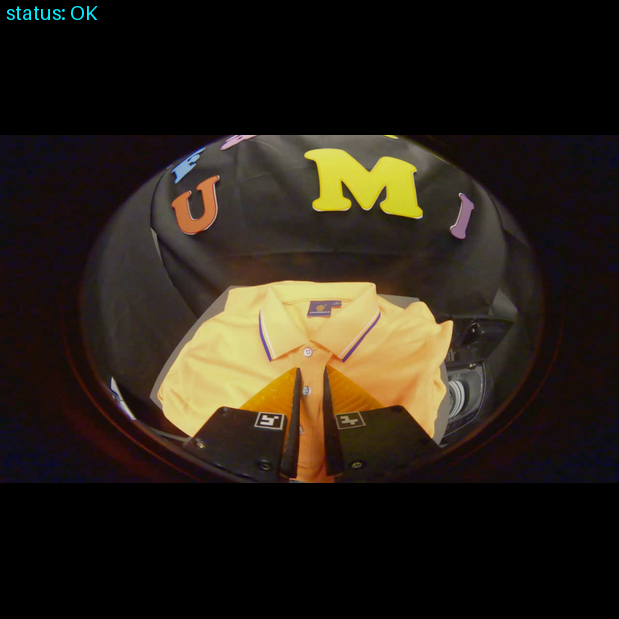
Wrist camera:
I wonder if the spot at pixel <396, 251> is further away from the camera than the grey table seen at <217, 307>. Yes
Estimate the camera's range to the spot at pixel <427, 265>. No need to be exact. Approximately 517 mm
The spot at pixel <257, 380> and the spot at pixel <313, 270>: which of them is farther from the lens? The spot at pixel <313, 270>
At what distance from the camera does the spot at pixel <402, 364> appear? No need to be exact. Approximately 138 mm
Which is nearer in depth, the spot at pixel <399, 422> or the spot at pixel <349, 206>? The spot at pixel <399, 422>
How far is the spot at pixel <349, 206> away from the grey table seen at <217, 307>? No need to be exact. Approximately 497 mm
